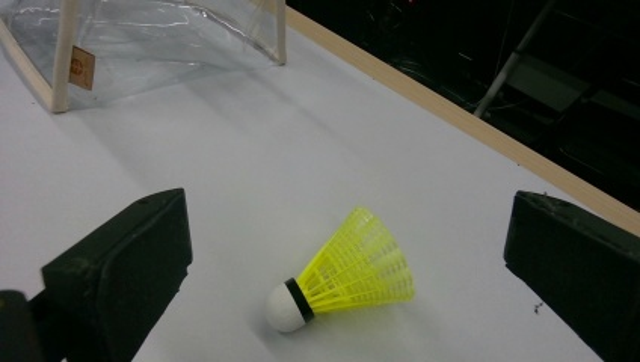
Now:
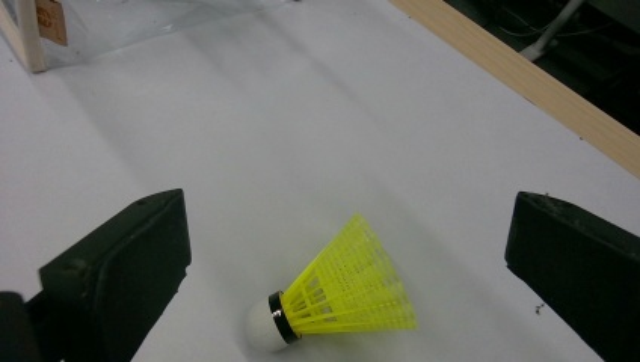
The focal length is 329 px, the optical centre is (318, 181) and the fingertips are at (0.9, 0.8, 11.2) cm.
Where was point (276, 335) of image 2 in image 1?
[296, 311]
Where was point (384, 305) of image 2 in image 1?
[388, 275]
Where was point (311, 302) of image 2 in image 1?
[324, 278]
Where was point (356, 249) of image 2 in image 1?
[360, 230]
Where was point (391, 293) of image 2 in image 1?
[395, 264]
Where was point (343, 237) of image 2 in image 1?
[347, 225]
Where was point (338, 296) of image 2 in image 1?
[349, 272]
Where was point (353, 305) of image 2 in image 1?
[362, 278]
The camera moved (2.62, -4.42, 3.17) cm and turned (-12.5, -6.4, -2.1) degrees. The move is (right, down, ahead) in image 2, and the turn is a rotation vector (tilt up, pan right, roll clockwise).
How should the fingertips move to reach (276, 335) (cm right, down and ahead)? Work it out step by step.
Match in image 1: (296, 311)
Lens distortion: small
With the camera's turn undone = (296, 311) rotated by (12.5, 6.4, 2.1) degrees = (330, 233)
Shift in y = 233 - 335 = -102 px
Pixels from centre = 233 - 181 = 52 px
Depth = (focal length * move down - pixels from centre * move ahead) / shift = (329 * (-4.42) - 52 * 3.17) / (-102) = (-1454.18 - 164.84) / (-102) = -1619.02 / (-102) = 15.9 cm
Right of the camera = (x - centre x) * depth / focal length = (276 - 318) * 15.9 / 329 = -2.0 cm
Down from the camera = (y - centre y) * depth / focal length = (335 - 181) * 15.9 / 329 = 7.4 cm
From the fingertips = (right, down, depth) - fingertips = (-2.0, 7.4, 15.9) - (0.9, 0.8, 11.2) = (-2.9, 6.6, 4.7) cm
Between the fingers? no
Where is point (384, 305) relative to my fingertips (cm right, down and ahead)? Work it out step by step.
Match in image 1: (388, 275)
Lens distortion: small
With the camera's turn undone = (388, 275) rotated by (12.5, 6.4, 2.1) degrees = (422, 205)
Shift in y = 205 - 305 = -100 px
Pixels from centre = 205 - 181 = 24 px
Depth = (focal length * move down - pixels from centre * move ahead) / shift = (329 * (-4.42) - 24 * 3.17) / (-100) = (-1454.18 - 76.08) / (-100) = -1530.26 / (-100) = 15.3 cm
Right of the camera = (x - centre x) * depth / focal length = (384 - 318) * 15.3 / 329 = 3.1 cm
Down from the camera = (y - centre y) * depth / focal length = (305 - 181) * 15.3 / 329 = 5.8 cm
From the fingertips = (right, down, depth) - fingertips = (3.1, 5.8, 15.3) - (0.9, 0.8, 11.2) = (2.2, 5.0, 4.1) cm
Between the fingers? no
